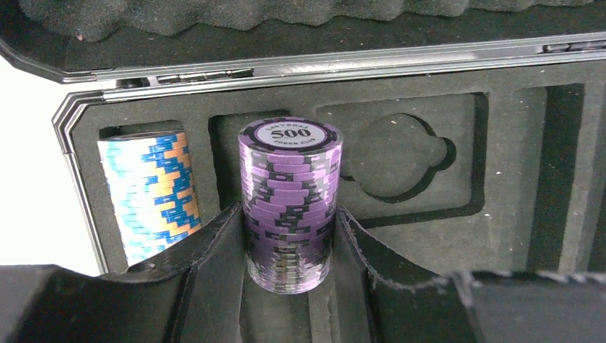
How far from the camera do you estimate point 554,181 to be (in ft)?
0.612

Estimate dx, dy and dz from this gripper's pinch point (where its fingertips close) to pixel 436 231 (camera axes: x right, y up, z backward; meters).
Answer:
(0.082, -0.015, -0.025)

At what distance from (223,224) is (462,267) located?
148 mm

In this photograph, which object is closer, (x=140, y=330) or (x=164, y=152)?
(x=140, y=330)

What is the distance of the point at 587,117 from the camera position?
0.546ft

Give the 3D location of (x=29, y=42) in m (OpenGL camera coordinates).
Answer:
(-0.106, 0.052, -0.120)

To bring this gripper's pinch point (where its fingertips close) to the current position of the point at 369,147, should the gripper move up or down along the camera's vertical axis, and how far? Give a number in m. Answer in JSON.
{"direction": "up", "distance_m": 0.033}

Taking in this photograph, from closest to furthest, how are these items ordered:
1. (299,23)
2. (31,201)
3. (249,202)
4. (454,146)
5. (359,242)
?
(359,242)
(249,202)
(299,23)
(454,146)
(31,201)

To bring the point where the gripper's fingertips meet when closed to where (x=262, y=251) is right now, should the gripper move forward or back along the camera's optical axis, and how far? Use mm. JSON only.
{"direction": "back", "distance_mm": 25}

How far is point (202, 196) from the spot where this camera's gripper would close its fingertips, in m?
0.045

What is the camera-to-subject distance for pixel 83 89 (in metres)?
0.138

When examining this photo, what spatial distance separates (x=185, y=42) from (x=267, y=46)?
0.119 ft

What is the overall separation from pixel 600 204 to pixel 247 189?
0.759 feet

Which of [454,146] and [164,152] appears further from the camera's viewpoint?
[454,146]

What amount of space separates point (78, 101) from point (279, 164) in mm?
104

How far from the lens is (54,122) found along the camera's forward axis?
0.140m

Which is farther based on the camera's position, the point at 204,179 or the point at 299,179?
the point at 204,179

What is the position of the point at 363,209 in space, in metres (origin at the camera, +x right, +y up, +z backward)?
(0.036, -0.019, -0.178)

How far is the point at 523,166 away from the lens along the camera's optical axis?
0.634 feet

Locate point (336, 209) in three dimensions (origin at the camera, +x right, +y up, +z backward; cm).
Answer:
(1.4, -1.4, -12.8)

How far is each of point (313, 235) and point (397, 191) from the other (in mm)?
88

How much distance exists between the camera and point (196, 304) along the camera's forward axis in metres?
0.068

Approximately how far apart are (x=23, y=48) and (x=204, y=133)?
74mm

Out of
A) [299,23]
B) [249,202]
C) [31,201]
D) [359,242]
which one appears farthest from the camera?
[31,201]

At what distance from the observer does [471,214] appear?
0.175 meters

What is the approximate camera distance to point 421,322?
0.040 meters

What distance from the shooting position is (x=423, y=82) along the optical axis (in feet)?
0.501
